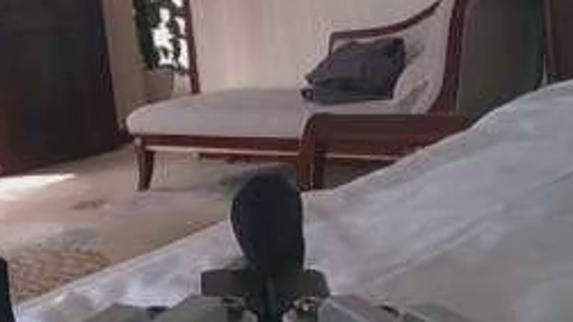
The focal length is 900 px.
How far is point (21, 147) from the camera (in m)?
5.176
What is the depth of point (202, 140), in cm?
390.7
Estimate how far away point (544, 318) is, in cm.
60.9
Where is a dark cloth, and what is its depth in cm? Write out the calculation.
Position in the image: (357, 71)
Opposite edges: (307, 77), (402, 66)
Apparent size = sqrt((402 - 307)**2 + (77 - 66)**2) = 96 px
True size ~ 39.6 cm
Depth = focal length * true size / apparent size = 900 * 39.6 / 96 = 371.2 cm
